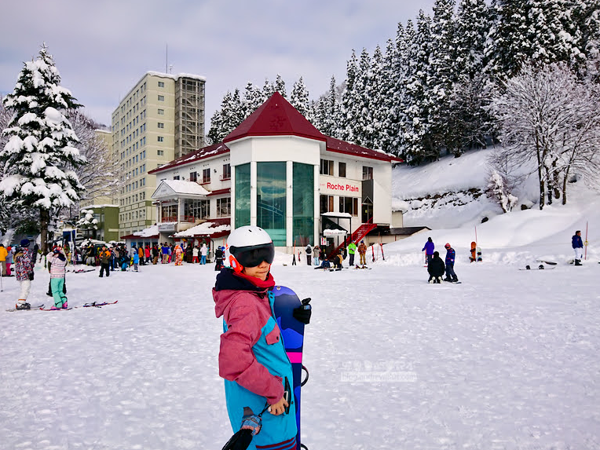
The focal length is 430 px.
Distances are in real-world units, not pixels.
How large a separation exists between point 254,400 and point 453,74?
5682cm

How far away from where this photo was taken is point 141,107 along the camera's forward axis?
7196cm

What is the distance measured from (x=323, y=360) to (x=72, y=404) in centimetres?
316

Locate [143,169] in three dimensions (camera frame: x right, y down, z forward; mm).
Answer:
(-26155, -9304, 71192)

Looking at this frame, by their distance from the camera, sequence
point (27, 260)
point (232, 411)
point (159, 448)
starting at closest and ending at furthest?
point (232, 411) → point (159, 448) → point (27, 260)

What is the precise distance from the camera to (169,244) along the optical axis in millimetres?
44290

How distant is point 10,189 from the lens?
86.4ft

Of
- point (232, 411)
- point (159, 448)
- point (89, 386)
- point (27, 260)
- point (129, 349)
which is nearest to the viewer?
point (232, 411)

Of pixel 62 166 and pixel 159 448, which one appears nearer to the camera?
pixel 159 448

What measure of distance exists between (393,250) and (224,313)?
95.4 feet

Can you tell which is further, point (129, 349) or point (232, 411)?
point (129, 349)

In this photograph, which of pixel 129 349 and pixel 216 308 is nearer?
pixel 216 308

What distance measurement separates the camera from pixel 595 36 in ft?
152

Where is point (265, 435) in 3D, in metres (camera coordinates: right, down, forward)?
(-0.17, 1.03, 2.09)

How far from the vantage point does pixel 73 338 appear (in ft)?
24.8

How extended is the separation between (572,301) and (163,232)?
129 feet

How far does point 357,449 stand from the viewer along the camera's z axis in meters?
3.53

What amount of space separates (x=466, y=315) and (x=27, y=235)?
44900 mm

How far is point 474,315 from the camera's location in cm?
913

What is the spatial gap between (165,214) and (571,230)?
36826 millimetres

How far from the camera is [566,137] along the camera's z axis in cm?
3345

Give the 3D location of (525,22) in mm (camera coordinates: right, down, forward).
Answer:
(23193, -20894, 44551)

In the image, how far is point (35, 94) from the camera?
27.8m
